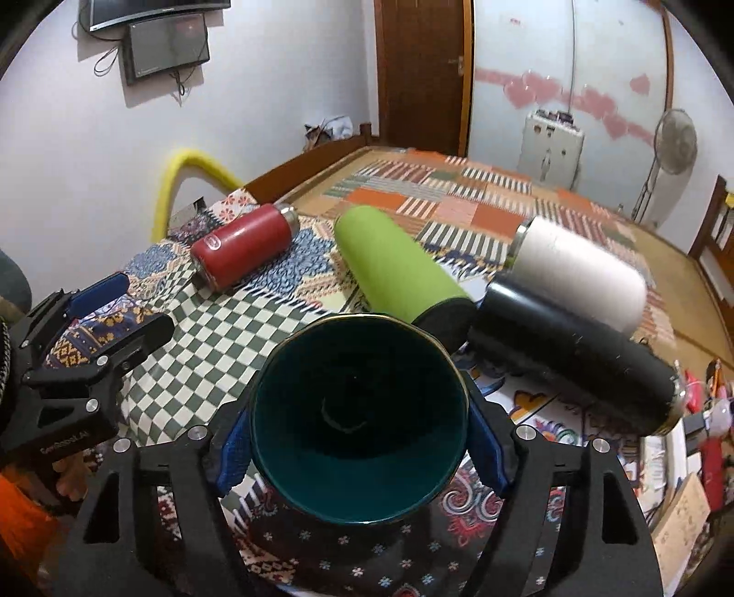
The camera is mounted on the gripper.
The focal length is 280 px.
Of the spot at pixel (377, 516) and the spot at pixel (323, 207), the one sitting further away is the spot at pixel (323, 207).
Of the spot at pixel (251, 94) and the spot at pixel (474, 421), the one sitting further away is the spot at pixel (251, 94).
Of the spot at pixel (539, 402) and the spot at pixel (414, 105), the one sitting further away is the spot at pixel (414, 105).
